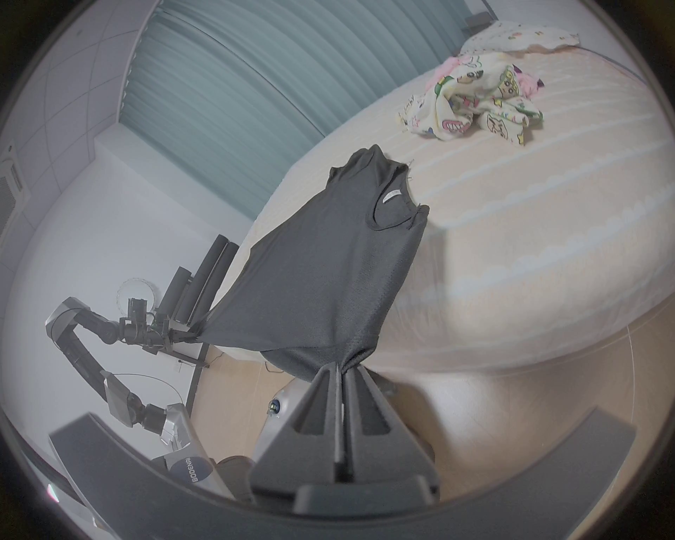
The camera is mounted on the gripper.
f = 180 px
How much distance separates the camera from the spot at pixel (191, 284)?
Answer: It's 167.6 cm away.
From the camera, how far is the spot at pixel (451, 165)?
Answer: Roughly 22.7 cm.
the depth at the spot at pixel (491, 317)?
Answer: 12.8 cm.
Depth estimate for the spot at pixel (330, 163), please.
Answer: 63.9 cm or so.
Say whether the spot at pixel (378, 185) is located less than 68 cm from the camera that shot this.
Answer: yes
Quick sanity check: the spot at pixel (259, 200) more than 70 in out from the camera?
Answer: yes
